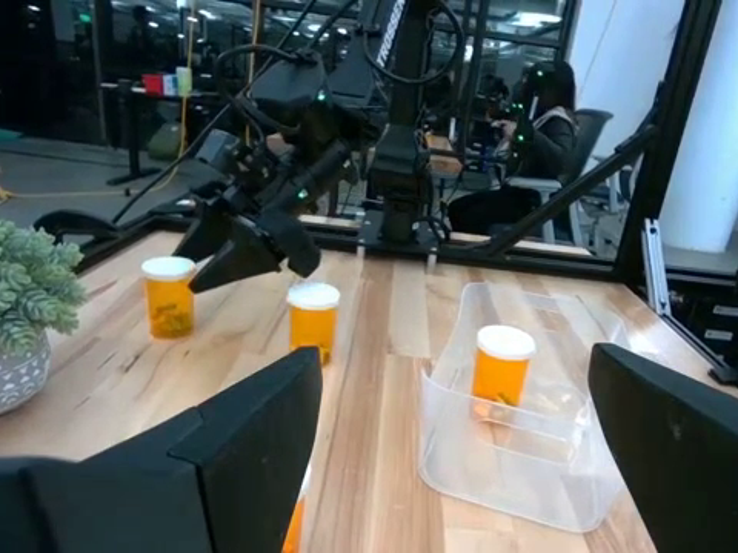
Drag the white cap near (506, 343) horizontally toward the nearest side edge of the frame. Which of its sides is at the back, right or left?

left

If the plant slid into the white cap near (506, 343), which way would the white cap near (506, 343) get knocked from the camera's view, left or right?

right

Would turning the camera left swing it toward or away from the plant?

toward

